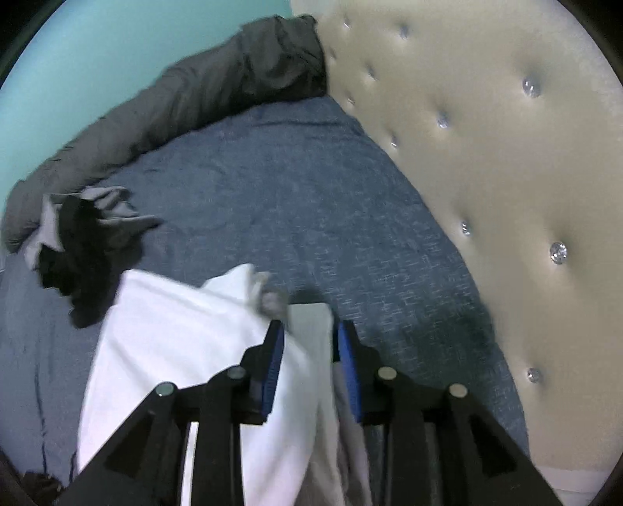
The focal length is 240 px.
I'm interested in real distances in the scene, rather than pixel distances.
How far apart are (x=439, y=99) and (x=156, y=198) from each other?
564 millimetres

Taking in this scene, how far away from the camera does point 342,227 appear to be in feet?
1.047

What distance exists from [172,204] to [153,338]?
375 millimetres

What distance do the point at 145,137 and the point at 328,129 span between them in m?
0.552

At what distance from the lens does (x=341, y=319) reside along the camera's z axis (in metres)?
0.264

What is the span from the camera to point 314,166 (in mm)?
393

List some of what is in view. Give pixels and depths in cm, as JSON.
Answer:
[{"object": "white garment", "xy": [175, 350], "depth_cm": 14.0}]

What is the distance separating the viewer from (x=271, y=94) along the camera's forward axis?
510 mm

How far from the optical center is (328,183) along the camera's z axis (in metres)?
0.364

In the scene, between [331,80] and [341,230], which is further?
[331,80]

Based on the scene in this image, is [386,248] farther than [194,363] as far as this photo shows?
Yes

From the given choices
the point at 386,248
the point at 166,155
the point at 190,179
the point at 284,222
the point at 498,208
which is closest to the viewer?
the point at 498,208

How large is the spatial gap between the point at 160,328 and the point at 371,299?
21.7 cm

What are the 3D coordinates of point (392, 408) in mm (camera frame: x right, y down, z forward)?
(24, 43, 59)

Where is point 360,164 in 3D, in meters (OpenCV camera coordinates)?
(0.081, -0.166, 0.366)

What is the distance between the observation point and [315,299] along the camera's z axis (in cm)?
28.3

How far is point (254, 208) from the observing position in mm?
374

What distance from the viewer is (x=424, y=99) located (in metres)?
0.216
